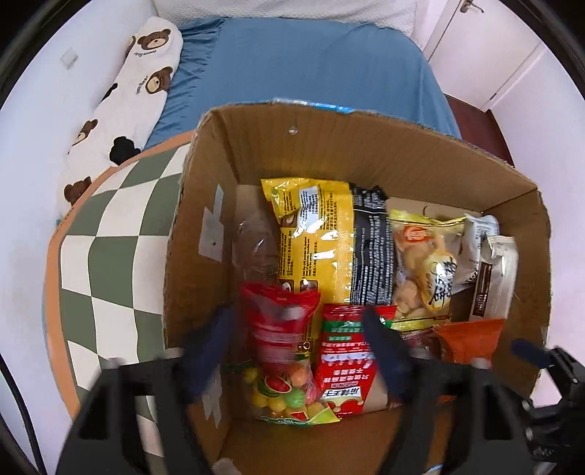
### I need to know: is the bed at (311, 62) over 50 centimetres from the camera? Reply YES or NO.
YES

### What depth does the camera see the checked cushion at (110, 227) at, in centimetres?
about 19.0 centimetres

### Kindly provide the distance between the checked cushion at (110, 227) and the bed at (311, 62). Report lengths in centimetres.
about 88.4 centimetres

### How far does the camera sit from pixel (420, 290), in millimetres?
about 180 millimetres

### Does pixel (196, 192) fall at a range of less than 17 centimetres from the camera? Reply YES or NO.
YES

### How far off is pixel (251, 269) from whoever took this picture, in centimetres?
about 19.5 centimetres

